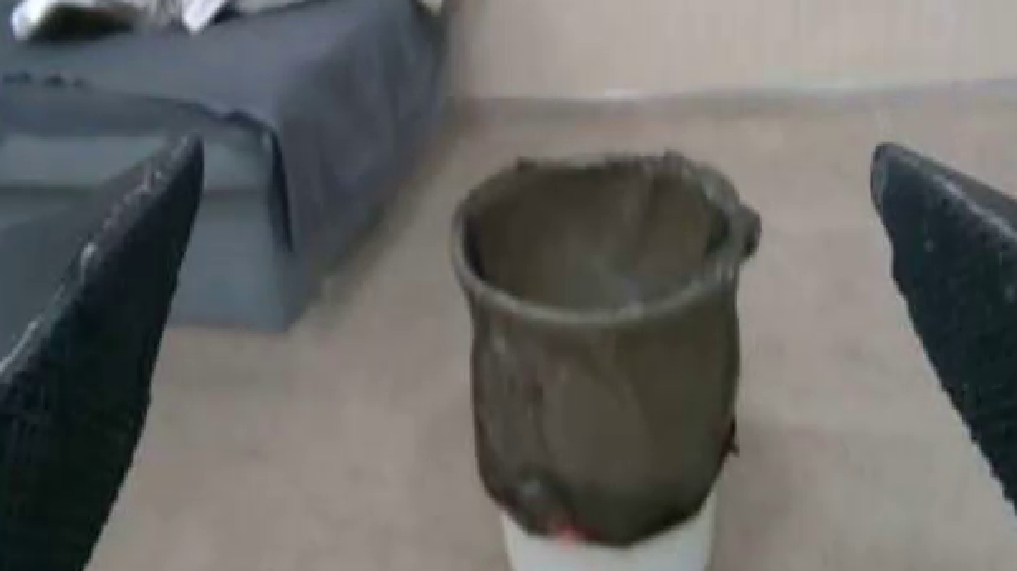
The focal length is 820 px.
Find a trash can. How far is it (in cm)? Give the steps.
Position in the image: (607, 383)
Endpoints: (472, 393), (736, 393)
Apparent size = 736 - 472 = 264 px
Actual size ≈ 20.9 cm
Distance from the camera = focal length × actual size / apparent size = 820 × 20.9 / 264 = 64.9 cm
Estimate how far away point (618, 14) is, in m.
1.636
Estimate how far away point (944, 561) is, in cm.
69.8
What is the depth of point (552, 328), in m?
0.586
